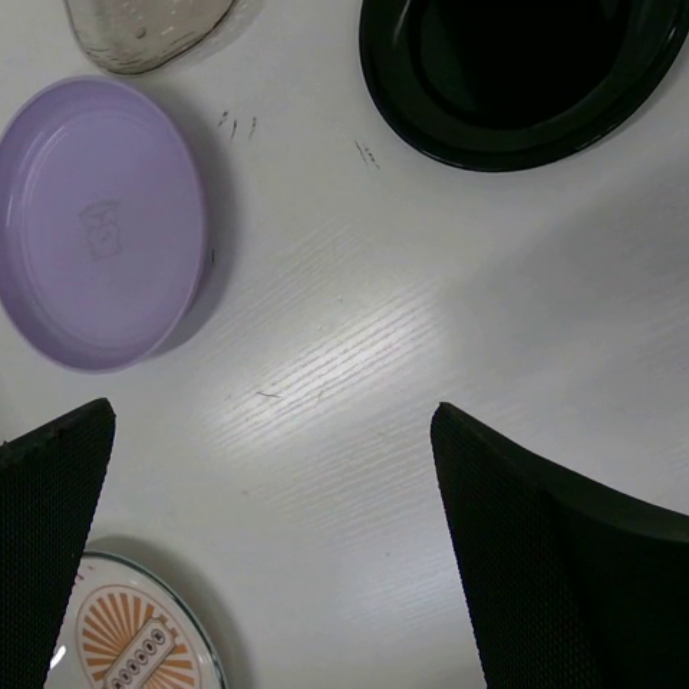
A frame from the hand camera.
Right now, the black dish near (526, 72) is two hundred twenty-eight millimetres from the gripper tips.
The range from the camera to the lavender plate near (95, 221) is four hundred three millimetres.
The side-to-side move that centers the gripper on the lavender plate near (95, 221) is one hundred thirty-seven millimetres left.
